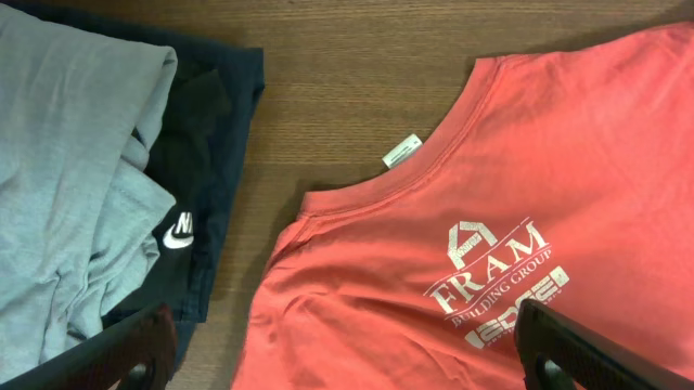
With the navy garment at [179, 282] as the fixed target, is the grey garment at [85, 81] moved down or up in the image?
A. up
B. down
B.
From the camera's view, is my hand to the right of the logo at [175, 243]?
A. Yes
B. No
A.
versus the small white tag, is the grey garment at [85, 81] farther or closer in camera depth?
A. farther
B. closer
B.
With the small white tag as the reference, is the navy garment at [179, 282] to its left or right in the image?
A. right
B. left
B.
